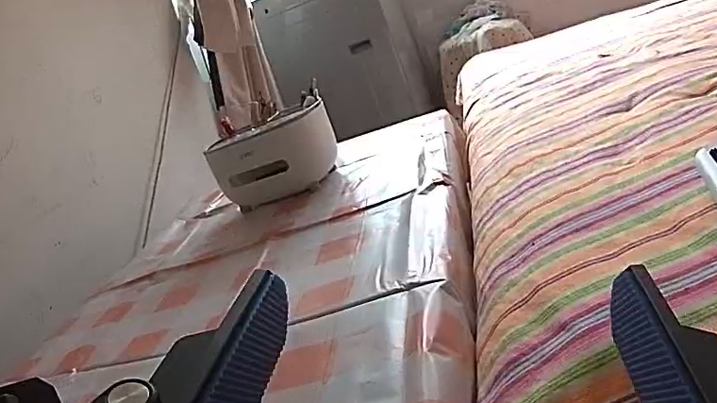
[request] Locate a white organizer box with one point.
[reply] (272,163)
